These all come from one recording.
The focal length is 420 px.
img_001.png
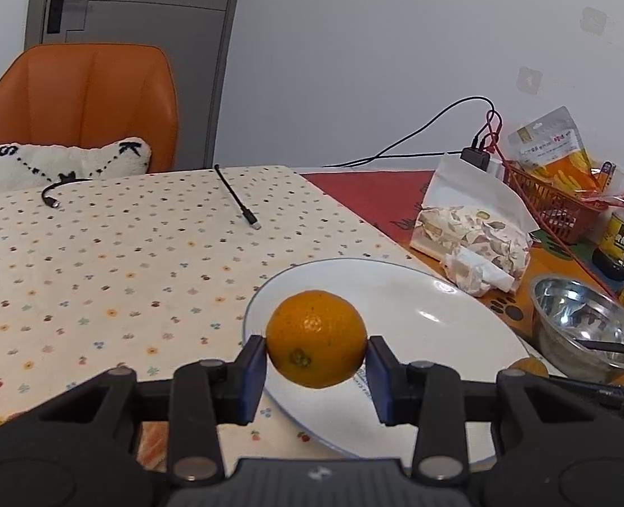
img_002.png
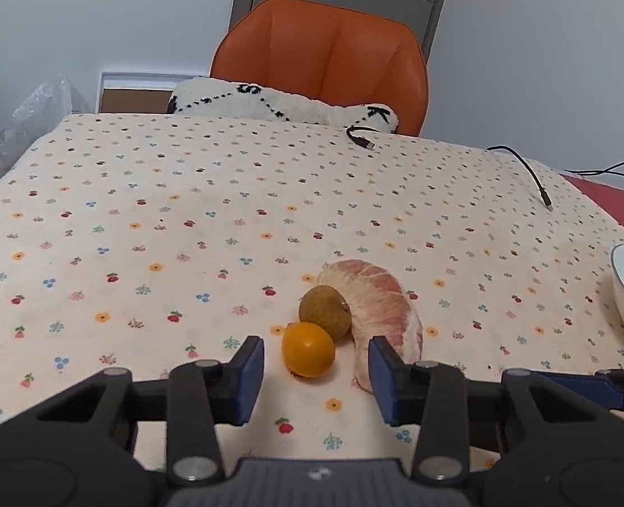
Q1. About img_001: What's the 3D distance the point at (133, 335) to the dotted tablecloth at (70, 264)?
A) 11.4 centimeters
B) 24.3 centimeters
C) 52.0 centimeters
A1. A

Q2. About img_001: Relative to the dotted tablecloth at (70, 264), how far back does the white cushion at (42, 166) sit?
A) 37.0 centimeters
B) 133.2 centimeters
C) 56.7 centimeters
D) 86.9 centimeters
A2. A

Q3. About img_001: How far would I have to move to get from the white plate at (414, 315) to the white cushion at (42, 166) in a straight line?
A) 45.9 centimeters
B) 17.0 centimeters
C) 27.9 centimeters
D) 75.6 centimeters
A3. D

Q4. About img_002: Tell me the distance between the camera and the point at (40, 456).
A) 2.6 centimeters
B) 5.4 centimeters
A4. B

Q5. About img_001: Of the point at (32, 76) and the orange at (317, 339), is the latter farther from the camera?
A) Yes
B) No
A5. B

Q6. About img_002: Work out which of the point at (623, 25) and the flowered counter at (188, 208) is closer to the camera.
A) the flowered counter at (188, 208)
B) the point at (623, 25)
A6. A

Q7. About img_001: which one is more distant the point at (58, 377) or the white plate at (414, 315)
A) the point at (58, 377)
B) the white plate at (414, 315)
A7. B

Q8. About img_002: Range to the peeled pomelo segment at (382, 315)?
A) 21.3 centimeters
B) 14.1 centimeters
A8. A

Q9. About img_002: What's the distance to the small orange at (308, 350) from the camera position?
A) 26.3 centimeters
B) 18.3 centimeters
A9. B

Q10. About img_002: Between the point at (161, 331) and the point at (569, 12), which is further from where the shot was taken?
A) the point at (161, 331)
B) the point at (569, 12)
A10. B

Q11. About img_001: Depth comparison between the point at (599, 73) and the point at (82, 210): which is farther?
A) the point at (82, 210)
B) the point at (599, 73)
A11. B

